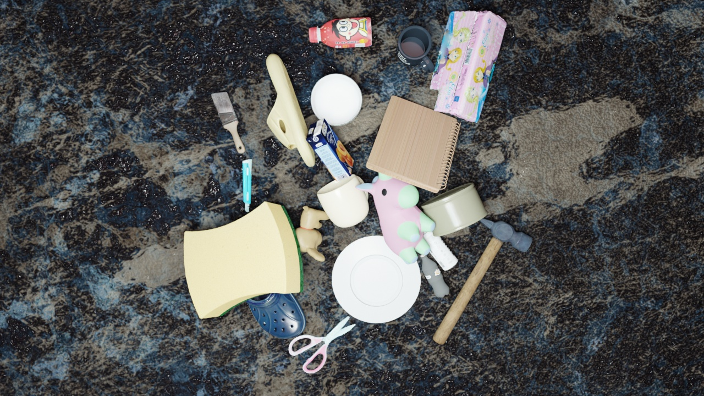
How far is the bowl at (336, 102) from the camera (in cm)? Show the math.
Opposite edges: (336, 73), (336, 126)
Actual size ≈ 11.7 cm
Size in the image = 126 − 73 = 53 px
Focal length ≈ 500 px
Distance = focal length × actual size ÷ size in the image = 500 × 11.7 ÷ 53 = 110.4 cm
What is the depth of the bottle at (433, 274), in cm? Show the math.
Opposite edges: (423, 256), (443, 296)
Actual size ≈ 10.5 cm
Size in the image = √((443 − 423)² + (296 − 256)²) = 45 px
Distance = focal length × actual size ÷ size in the image = 500 × 10.5 ÷ 45 = 116.7 cm
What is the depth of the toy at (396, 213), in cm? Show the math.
Opposite edges: (378, 173), (422, 256)
Actual size ≈ 20.5 cm
Size in the image = √((422 − 378)² + (256 − 173)²) = 94 px
Distance = focal length × actual size ÷ size in the image = 500 × 20.5 ÷ 94 = 109.0 cm
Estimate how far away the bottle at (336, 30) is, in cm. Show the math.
Opposite edges: (308, 35), (371, 31)
Actual size ≈ 14.0 cm
Size in the image = √((371 − 308)² + (35 − 31)²) = 63 px
Distance = focal length × actual size ÷ size in the image = 500 × 14.0 ÷ 63 = 111.1 cm
